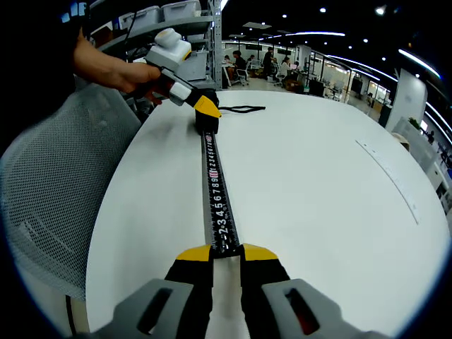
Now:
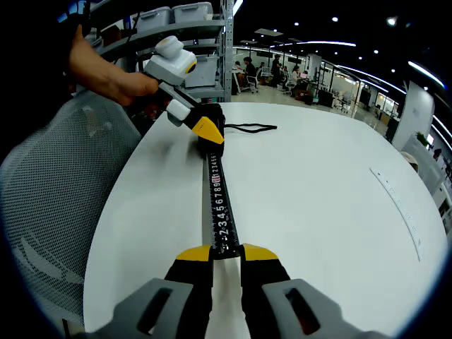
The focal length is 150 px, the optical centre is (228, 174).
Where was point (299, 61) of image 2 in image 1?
[289, 53]
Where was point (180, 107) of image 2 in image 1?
[182, 88]
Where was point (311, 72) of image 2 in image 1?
[301, 63]
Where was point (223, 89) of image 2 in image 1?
[214, 81]
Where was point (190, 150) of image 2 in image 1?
[188, 132]
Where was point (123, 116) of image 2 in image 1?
[124, 107]
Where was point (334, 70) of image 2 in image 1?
[324, 60]
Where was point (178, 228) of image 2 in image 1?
[182, 190]
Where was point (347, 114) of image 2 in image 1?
[339, 101]
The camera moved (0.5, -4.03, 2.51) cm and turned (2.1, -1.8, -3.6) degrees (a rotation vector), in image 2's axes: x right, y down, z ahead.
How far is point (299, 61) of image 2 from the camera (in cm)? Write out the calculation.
In image 1: (289, 53)
Lens distortion: too large to triangulate
Depth by eye ≈ 417.0 cm
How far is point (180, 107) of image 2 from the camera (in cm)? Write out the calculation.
In image 1: (182, 88)
Lens distortion: too large to triangulate
Depth by eye ≈ 18.6 cm
